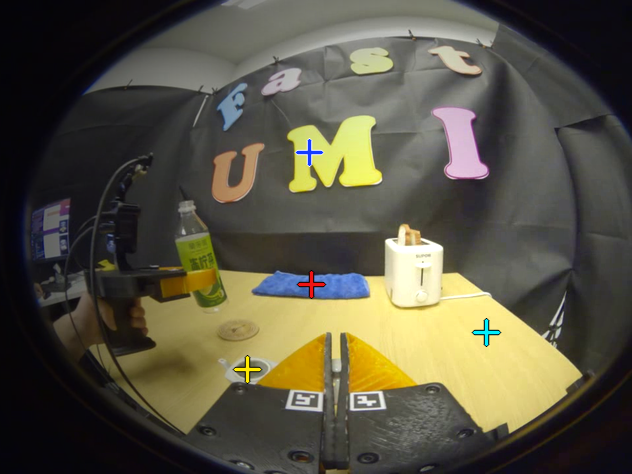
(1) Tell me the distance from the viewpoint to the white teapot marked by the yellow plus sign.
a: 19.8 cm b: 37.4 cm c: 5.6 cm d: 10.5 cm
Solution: a: 19.8 cm
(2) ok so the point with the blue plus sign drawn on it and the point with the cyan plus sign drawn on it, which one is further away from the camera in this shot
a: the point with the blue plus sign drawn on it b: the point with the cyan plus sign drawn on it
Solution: a: the point with the blue plus sign drawn on it
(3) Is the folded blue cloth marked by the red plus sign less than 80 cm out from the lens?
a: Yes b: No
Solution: a: Yes
